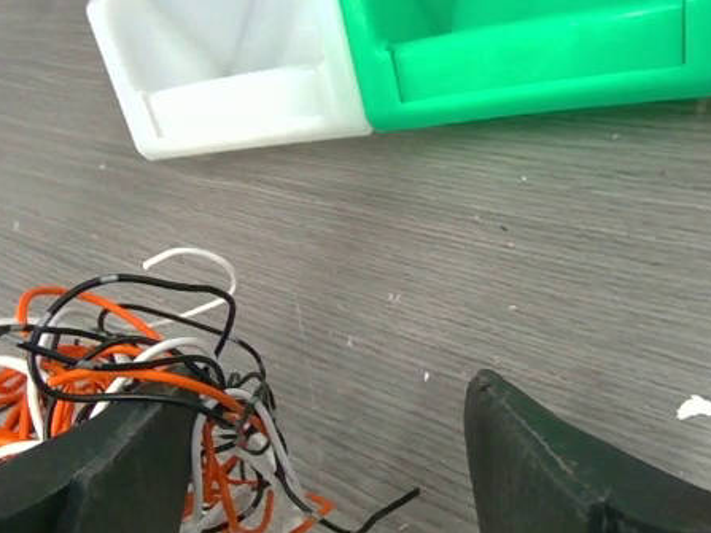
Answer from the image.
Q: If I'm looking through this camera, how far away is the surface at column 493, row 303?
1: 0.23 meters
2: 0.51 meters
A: 1
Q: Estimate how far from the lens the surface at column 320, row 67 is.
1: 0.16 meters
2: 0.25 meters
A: 2
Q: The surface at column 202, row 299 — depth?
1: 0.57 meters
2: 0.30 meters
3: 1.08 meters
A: 2
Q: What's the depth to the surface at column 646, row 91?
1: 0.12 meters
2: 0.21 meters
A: 2
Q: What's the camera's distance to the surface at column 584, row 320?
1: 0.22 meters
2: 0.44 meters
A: 1
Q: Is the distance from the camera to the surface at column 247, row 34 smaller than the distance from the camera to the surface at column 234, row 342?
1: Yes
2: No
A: 2
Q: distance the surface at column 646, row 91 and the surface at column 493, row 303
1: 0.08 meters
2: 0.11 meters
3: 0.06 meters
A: 1
